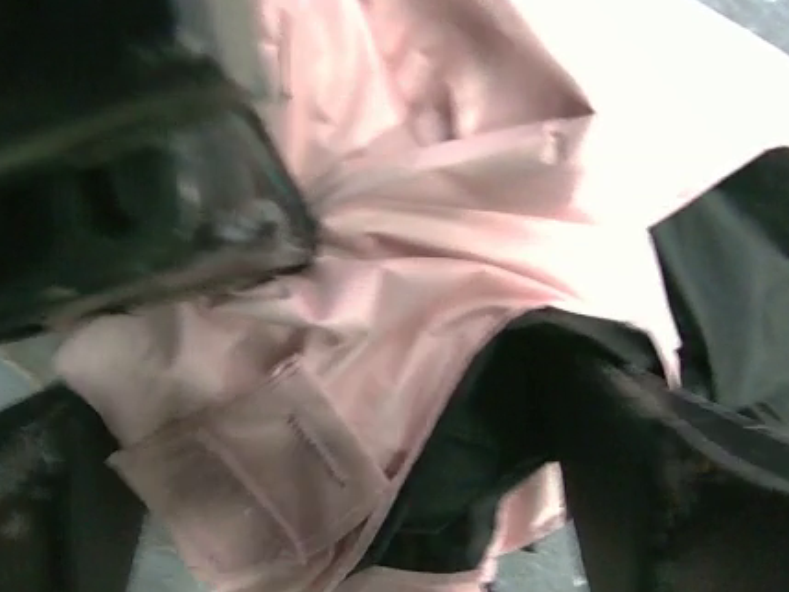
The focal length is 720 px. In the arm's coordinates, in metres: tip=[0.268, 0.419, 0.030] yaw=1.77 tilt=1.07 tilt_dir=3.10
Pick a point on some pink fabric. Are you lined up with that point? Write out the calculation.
Pink fabric: pixel (484, 72)
Where the gripper would land, going straight down: (354, 345)
Error right in the image ≈ 0.006 m
Error up in the image ≈ 0.045 m
Image right, in the arm's axes = (cos(yaw), sin(yaw)) = (cos(1.77), sin(1.77)) = (-0.198, 0.980)
Image up, in the arm's axes = (-sin(yaw), cos(yaw)) = (-0.980, -0.198)
Move = error right · image right + error up · image up = 0.006 · (-0.198, 0.980) + 0.045 · (-0.980, -0.198) = (-0.045, -0.003) m
Goal = tip + move = (0.268, 0.419) + (-0.045, -0.003) = (0.223, 0.416) m
Length of the move = √((-0.045)² + (-0.003)²) = 0.045 m
Lined up (within 0.02 m)? 0.045 ≥ 0.02, so no
